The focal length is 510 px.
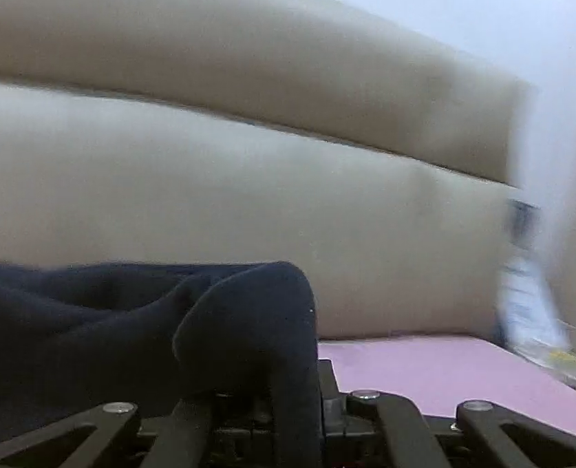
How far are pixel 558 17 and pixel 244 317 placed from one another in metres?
1.69

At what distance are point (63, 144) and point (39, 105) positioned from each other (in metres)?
0.07

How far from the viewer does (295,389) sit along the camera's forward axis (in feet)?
0.33

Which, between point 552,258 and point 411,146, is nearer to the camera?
point 411,146

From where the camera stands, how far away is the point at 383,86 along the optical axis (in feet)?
3.13

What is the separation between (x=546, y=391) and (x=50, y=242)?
90.0 centimetres

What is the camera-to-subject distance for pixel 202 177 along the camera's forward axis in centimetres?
77.5

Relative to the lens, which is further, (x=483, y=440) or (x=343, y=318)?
(x=343, y=318)

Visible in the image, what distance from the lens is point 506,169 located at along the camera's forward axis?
3.734ft

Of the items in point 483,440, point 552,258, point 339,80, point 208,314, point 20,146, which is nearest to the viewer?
point 483,440

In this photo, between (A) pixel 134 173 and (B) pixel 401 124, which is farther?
(B) pixel 401 124

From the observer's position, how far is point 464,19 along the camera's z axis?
1.24 metres

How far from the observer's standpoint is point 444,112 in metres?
1.05

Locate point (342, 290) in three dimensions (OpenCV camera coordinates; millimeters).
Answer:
(97, 101, 919)

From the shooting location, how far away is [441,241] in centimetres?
102.4

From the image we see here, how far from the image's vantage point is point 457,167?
109.4 centimetres

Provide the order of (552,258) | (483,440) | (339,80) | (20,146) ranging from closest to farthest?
(483,440) → (20,146) → (339,80) → (552,258)

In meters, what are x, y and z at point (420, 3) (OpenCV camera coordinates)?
(0.332, -0.581, 1.178)

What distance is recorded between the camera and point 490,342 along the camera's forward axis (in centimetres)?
117.7

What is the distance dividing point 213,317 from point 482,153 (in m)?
1.12

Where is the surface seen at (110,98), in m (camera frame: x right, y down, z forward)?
(-0.280, -0.213, 0.758)

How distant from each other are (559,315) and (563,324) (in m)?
0.04

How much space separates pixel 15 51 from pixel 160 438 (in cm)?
77.9
